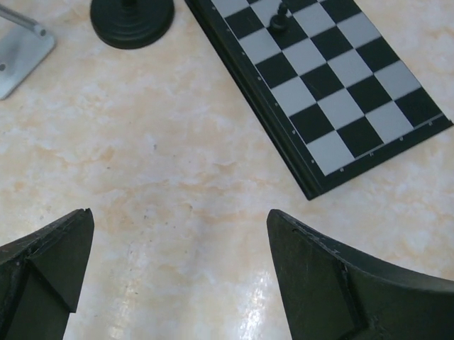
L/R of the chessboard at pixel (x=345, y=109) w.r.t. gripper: Right.
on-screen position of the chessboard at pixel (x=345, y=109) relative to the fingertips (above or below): Above.
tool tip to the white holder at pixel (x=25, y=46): 0.38 m.
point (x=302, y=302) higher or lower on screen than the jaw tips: Lower.
